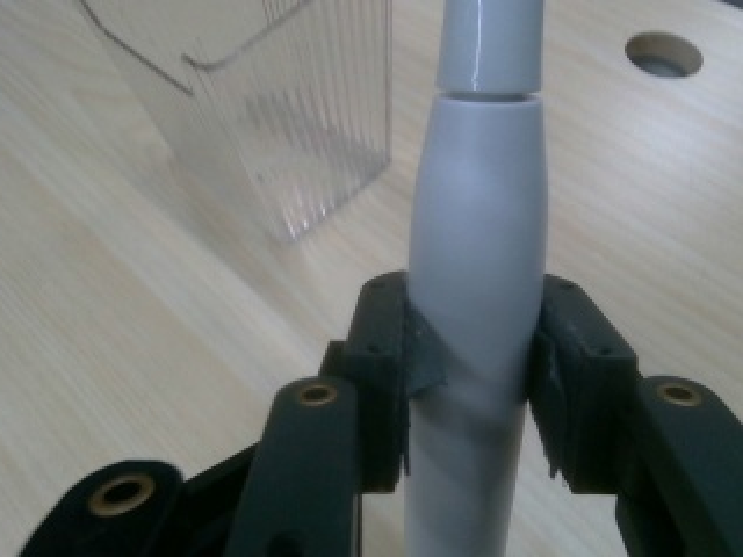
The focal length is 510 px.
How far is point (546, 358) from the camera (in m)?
0.085
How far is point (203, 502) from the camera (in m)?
0.063
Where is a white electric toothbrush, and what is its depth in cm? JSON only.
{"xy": [479, 200], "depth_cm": 7.9}
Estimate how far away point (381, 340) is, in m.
0.076
